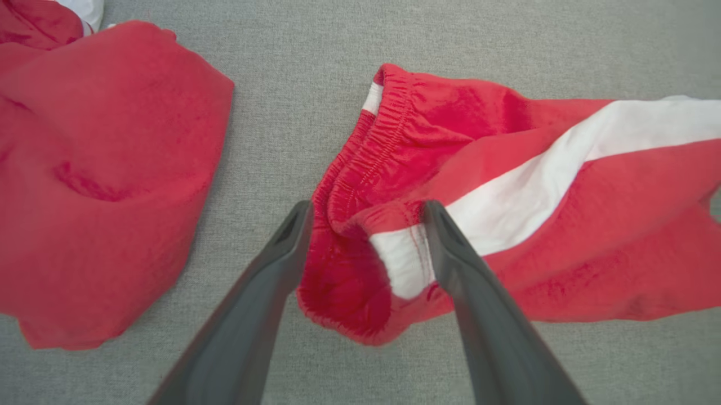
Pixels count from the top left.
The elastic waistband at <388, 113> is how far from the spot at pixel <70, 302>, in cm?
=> Approximately 18.0 cm
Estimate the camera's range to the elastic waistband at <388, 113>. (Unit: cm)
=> Approximately 16.0 cm
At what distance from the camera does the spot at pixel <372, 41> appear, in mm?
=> Approximately 208 mm
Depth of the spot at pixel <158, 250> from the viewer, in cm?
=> Approximately 13.5 cm
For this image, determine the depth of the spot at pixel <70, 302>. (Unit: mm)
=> Approximately 114 mm
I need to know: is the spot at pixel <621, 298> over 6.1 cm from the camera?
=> Yes
